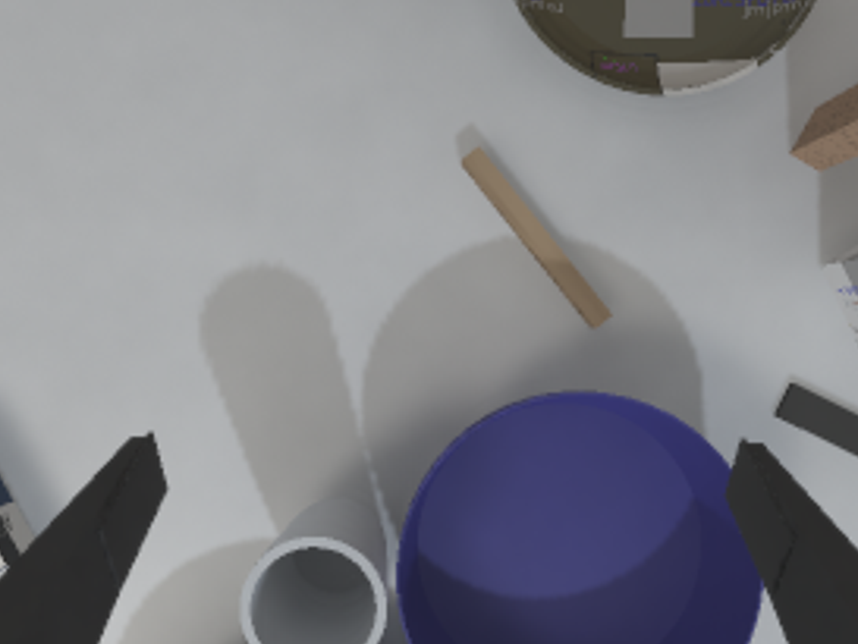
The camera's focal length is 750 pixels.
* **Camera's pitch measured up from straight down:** 1°
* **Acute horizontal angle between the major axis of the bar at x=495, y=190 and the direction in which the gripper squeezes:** 50°
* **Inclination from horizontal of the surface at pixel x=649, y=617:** 0°
